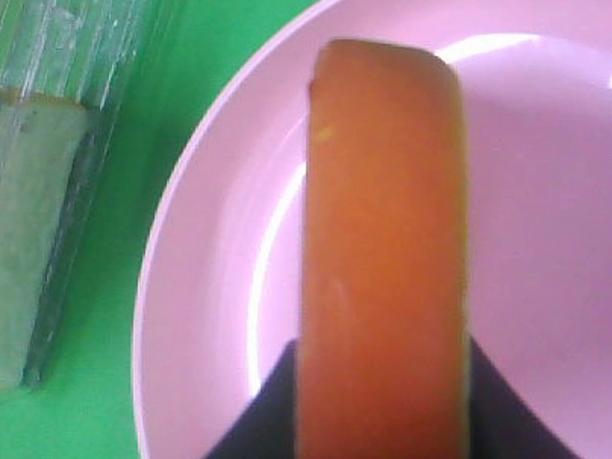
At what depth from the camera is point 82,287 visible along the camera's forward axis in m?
0.288

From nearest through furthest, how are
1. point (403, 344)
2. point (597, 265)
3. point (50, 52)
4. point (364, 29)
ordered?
point (403, 344), point (597, 265), point (364, 29), point (50, 52)

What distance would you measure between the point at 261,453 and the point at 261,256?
15.2 centimetres

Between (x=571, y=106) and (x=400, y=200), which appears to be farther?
(x=571, y=106)

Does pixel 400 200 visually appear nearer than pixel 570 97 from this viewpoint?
Yes

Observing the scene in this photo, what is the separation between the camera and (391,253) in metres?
0.080

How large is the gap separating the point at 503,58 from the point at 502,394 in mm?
127

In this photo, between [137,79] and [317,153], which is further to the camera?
[137,79]

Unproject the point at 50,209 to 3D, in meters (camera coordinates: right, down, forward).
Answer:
(-0.090, -0.007, 0.280)

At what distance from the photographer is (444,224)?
0.270ft

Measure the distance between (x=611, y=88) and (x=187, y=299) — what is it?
13.7cm

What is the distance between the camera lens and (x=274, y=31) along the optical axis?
0.824 feet

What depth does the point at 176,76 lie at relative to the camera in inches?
10.65

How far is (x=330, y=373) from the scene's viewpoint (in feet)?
0.261

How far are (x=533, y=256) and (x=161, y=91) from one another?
0.147 metres

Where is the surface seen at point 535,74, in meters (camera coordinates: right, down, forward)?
(0.061, -0.041, 0.197)

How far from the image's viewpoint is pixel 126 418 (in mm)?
273

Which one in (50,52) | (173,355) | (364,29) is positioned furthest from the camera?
(50,52)

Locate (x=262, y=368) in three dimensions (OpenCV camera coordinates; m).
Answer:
(-0.006, 0.019, 0.105)

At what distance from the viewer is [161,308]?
0.765 feet

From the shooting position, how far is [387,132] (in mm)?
84

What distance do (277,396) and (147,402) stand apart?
14.1cm

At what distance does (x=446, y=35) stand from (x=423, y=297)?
5.64 inches
